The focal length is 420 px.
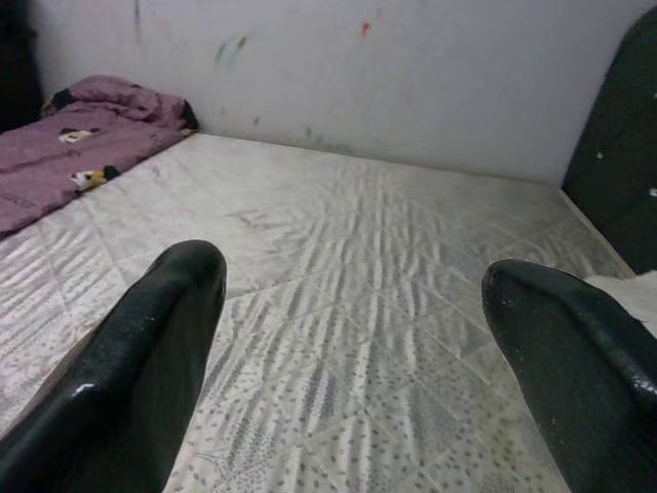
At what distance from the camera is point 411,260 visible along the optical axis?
2.884ft

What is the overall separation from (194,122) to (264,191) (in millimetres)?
515

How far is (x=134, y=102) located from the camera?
1363 millimetres

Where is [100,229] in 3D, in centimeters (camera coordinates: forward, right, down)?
(86.6, -47.8, -3.2)

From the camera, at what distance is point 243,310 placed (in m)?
0.694

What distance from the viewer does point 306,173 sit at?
1.229 m

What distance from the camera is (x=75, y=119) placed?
1323 mm

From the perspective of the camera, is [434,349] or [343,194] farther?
[343,194]

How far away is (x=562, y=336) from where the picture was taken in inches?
2.89

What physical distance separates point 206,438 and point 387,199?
2.561ft

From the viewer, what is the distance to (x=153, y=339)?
0.211ft

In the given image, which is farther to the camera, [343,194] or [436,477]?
[343,194]

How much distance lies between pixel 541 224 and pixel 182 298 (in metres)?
1.177

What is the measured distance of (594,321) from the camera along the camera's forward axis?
69mm

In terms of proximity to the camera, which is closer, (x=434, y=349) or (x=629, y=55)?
(x=434, y=349)

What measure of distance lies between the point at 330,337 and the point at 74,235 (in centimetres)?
57.0

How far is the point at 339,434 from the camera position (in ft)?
1.694

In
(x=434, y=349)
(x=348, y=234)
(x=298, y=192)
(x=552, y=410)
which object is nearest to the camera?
(x=552, y=410)

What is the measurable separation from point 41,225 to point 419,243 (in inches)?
31.64

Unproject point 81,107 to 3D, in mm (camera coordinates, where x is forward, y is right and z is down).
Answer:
(1383, -825, -457)

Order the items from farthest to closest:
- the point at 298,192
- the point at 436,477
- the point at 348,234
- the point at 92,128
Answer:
the point at 92,128 > the point at 298,192 > the point at 348,234 > the point at 436,477

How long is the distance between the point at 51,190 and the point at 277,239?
21.06 inches

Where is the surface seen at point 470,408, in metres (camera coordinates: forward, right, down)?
(0.575, 0.196, 0.227)
